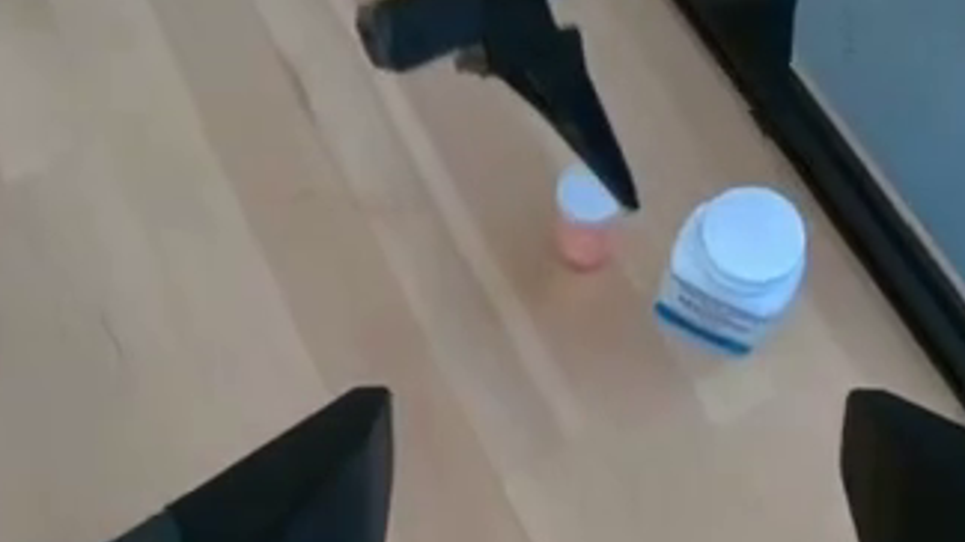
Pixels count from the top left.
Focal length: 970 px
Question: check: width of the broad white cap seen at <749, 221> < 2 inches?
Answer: Yes.

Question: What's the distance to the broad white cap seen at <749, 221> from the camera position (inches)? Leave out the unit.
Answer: 14.3

